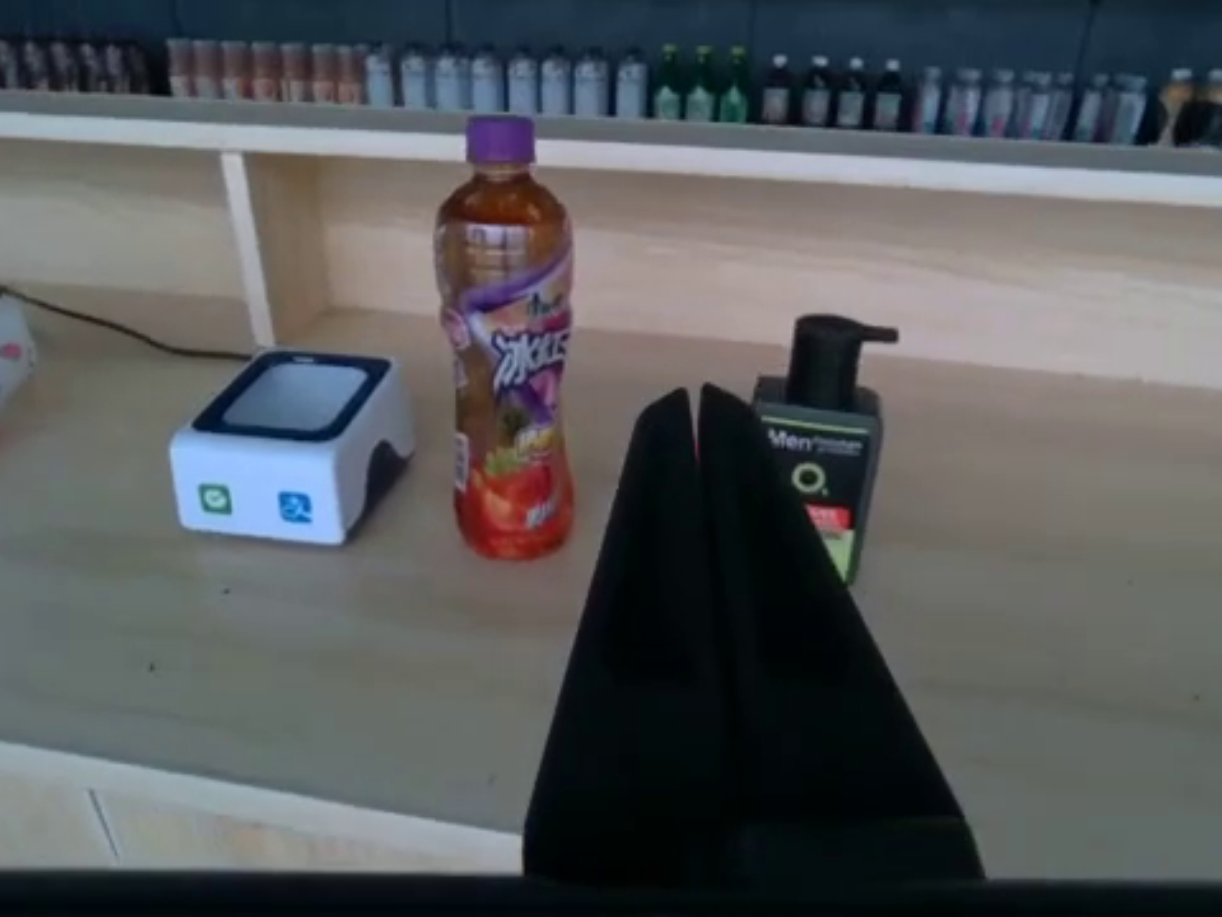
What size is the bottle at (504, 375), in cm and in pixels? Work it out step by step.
Actual size ≈ 20.2 cm
Edge pixels: (502, 115), (507, 556)
Size in pixels = √((507 - 502)² + (556 - 115)²) = 441 px
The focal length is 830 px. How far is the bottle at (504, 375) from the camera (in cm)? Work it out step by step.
Depth = focal length · actual size / size in pixels = 830 · 20.2 / 441 = 38.0 cm
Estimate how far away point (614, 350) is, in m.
0.651
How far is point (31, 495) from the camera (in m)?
0.463
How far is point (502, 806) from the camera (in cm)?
29.0
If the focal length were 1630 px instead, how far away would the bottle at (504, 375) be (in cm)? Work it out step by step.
Depth = focal length · actual size / size in pixels = 1630 · 20.2 / 441 = 74.7 cm
